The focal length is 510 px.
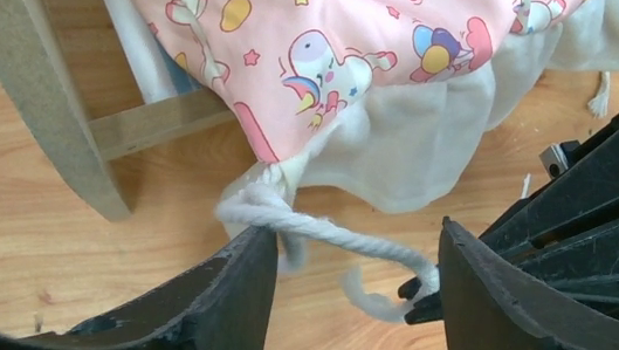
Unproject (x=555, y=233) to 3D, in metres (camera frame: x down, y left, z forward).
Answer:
(0.019, -0.079, 0.154)

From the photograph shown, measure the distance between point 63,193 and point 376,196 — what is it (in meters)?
0.182

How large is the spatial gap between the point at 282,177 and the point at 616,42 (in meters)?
0.260

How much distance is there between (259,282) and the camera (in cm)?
12.6

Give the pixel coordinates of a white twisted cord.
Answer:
[324,231]

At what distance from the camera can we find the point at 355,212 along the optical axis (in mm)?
353

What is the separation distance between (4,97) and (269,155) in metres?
0.205

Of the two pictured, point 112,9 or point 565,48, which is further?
point 565,48

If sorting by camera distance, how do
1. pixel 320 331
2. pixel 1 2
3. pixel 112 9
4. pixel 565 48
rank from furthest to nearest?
pixel 320 331, pixel 565 48, pixel 112 9, pixel 1 2

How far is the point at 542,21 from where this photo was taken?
243 millimetres

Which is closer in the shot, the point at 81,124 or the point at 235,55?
the point at 81,124

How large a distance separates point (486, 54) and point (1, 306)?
287mm

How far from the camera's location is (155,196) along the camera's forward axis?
322 mm

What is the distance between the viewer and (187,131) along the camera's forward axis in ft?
0.747

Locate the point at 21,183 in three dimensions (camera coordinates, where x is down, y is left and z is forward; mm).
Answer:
(5, 163, 305)

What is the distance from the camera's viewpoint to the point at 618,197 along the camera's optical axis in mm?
143

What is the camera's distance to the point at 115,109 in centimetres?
32.5

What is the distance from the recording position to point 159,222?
32.0 centimetres
